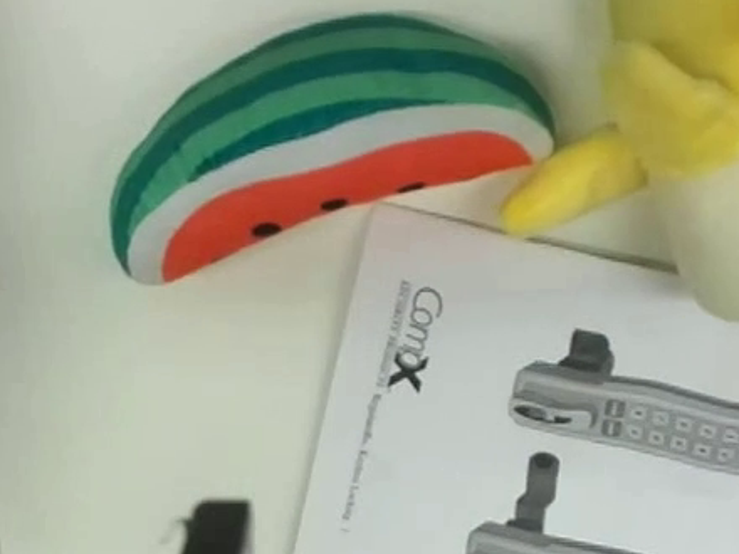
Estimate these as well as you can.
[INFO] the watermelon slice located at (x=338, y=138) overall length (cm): 12.1
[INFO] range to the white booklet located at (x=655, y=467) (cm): 41.8
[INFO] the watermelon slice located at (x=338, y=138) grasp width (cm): 5.3
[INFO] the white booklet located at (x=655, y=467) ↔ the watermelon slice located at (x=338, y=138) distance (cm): 16.7
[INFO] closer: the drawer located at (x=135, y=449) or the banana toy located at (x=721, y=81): banana toy
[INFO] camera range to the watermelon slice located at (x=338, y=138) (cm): 33.0
